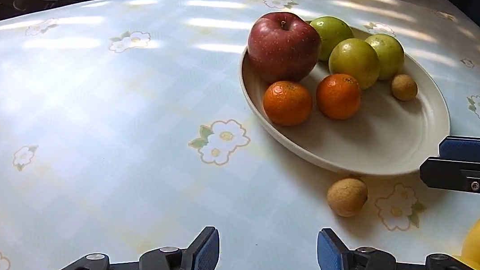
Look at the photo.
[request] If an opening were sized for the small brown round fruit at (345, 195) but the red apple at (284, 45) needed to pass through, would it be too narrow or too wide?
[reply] too narrow
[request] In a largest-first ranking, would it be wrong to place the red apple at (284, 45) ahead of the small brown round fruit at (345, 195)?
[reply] no
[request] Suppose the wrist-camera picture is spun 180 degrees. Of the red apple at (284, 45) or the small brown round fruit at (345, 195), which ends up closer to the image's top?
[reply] the small brown round fruit
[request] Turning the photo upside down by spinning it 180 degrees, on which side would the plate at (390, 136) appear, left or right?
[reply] left
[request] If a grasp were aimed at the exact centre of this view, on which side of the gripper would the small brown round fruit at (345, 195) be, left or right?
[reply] right
